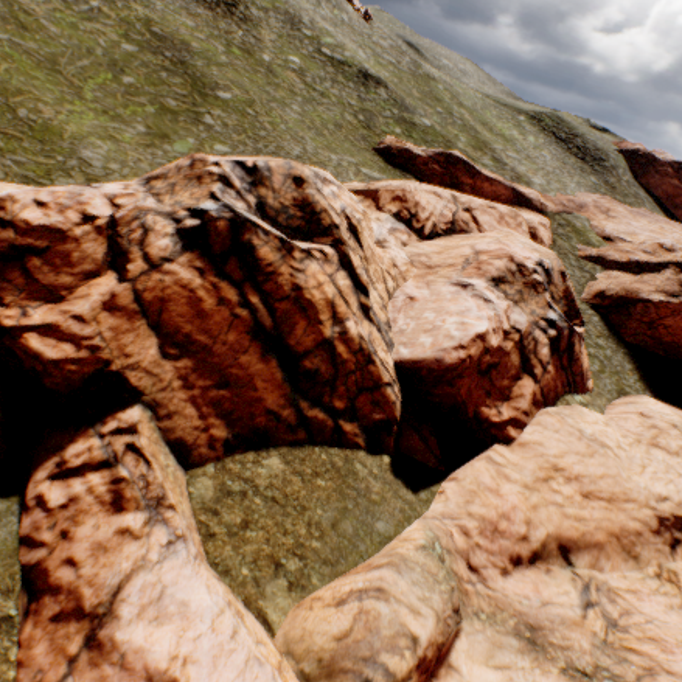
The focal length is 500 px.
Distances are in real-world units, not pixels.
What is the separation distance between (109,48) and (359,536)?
3514 centimetres

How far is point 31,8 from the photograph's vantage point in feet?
108

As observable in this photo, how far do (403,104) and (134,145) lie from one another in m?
31.6

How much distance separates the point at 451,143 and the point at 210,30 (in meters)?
24.8

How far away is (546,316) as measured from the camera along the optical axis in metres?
25.3

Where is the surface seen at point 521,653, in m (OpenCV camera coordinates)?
(5.76, 9.69, 16.11)

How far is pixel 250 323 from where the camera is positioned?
18616mm

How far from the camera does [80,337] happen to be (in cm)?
1625

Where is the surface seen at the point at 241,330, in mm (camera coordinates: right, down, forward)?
(-3433, -495, 18473)

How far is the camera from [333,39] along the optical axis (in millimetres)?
52465

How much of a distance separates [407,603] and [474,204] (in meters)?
29.6

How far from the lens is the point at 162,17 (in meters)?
40.4

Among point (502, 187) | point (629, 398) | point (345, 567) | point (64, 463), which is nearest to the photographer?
point (64, 463)

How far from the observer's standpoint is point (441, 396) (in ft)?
72.7

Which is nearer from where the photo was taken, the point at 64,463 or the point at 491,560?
the point at 64,463

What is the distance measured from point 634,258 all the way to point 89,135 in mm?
42834

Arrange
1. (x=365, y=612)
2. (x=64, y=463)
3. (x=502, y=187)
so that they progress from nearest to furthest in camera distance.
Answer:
(x=365, y=612), (x=64, y=463), (x=502, y=187)

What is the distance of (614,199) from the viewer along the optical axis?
2336 inches

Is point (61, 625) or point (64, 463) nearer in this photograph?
point (61, 625)

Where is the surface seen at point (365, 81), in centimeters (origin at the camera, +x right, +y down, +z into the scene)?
(272, -2738, 4974)

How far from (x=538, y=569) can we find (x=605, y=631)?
272 cm

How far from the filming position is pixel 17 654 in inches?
532

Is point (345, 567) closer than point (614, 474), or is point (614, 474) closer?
point (345, 567)
